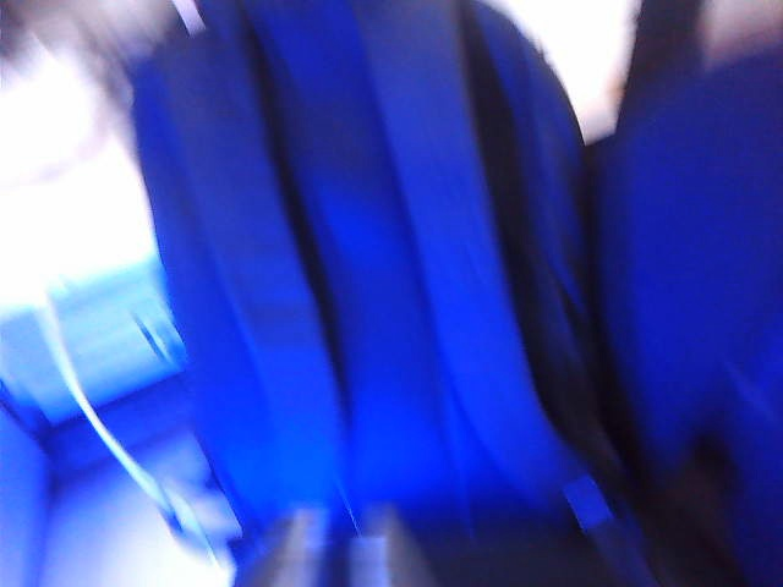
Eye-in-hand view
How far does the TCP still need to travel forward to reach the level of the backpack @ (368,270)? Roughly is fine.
28 cm along the approach axis.
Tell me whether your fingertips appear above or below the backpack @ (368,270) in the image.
In the image, the fingertips are below the backpack @ (368,270).
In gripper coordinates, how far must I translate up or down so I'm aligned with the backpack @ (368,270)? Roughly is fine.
The gripper should go 11 cm down.
